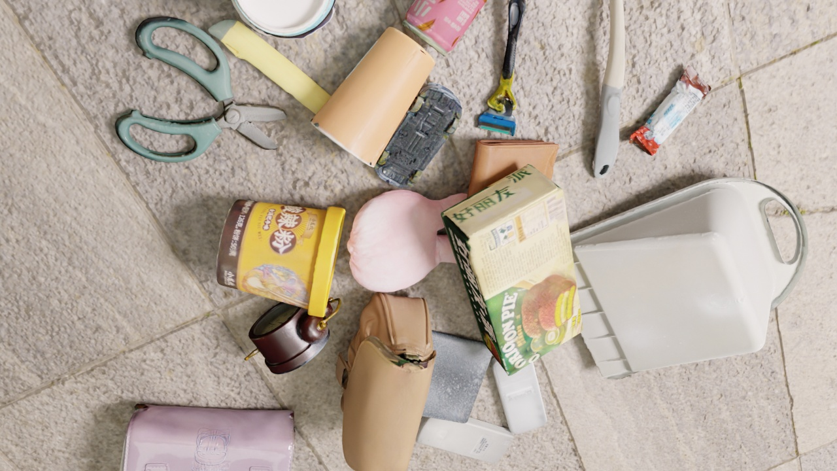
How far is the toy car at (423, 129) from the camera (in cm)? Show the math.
Edge pixels: (450, 90), (389, 184)
Real size ≈ 12.0 cm
Size in the image = √((450 - 389)² + (184 - 90)²) = 112 px
Focal length ≈ 600 px
Depth = focal length × real size / size in the image = 600 × 12.0 / 112 = 64.3 cm
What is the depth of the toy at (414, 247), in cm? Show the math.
Edge pixels: (347, 247), (451, 247)
Real size ≈ 11.9 cm
Size in the image = 451 - 347 = 104 px
Depth = focal length × real size / size in the image = 600 × 11.9 / 104 = 68.7 cm
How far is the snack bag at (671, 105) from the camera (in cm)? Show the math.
Edge pixels: (699, 76), (642, 148)
Real size ≈ 10.4 cm
Size in the image = √((699 - 642)² + (148 - 76)²) = 92 px
Depth = focal length × real size / size in the image = 600 × 10.4 / 92 = 67.8 cm
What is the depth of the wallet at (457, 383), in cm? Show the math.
Edge pixels: (463, 337), (449, 420)
Real size ≈ 11.0 cm
Size in the image = √((463 - 449)² + (420 - 337)²) = 84 px
Depth = focal length × real size / size in the image = 600 × 11.0 / 84 = 78.6 cm
